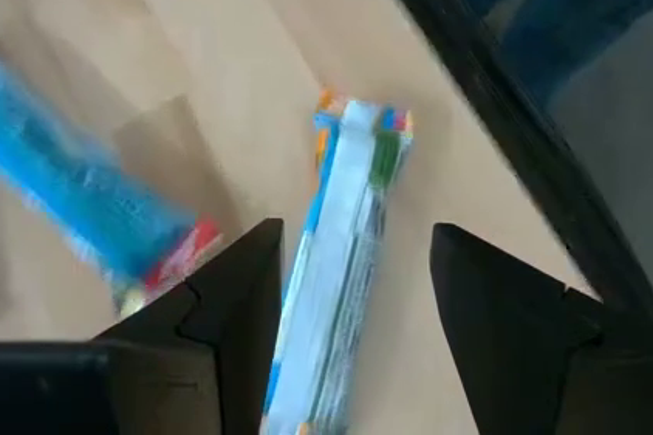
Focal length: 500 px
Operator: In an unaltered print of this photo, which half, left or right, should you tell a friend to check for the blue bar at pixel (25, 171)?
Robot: left
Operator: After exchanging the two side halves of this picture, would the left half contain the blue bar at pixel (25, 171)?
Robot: no
